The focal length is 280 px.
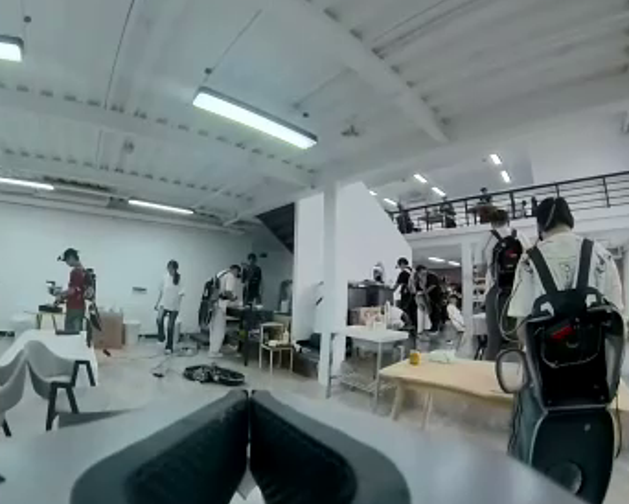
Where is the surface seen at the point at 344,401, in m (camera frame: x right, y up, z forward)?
(0.374, -1.608, 2.820)

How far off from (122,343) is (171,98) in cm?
409.2

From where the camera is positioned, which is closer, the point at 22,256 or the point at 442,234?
the point at 22,256

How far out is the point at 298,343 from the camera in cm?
414.2

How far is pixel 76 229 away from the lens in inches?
150.52

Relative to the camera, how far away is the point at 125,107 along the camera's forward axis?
6.797ft

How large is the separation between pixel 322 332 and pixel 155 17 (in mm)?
3448

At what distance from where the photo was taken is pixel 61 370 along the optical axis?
1.170 metres

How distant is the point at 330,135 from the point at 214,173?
74.16 inches

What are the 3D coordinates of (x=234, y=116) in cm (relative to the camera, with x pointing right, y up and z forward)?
(-57.6, 104.1, 193.5)

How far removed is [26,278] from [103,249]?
5.150 feet

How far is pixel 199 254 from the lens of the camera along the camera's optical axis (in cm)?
516.2

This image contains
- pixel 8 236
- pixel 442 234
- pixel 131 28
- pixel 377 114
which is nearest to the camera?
pixel 131 28

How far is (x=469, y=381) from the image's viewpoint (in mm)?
1419

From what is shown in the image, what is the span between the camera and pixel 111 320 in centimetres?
375.5

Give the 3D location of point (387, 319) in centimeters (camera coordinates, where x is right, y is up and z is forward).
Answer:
(82.7, -74.4, 310.6)

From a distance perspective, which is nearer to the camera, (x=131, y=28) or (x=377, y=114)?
(x=131, y=28)

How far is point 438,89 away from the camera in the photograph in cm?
211.7

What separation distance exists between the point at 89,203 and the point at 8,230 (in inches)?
64.12

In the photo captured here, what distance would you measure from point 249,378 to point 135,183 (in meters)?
3.361

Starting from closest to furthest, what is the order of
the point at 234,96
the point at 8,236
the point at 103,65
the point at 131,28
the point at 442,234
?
the point at 131,28, the point at 103,65, the point at 234,96, the point at 8,236, the point at 442,234

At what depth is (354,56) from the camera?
160.4 cm
